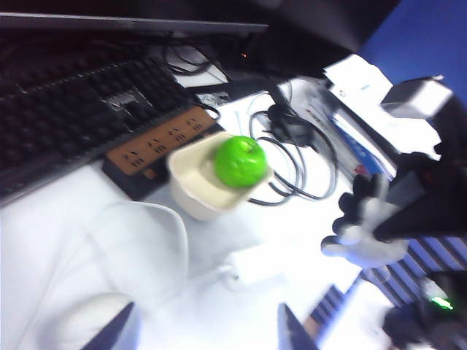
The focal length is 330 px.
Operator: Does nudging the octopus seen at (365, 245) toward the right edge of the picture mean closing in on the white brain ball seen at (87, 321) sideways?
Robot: no
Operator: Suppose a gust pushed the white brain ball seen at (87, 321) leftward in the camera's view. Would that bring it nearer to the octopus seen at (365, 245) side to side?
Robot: no
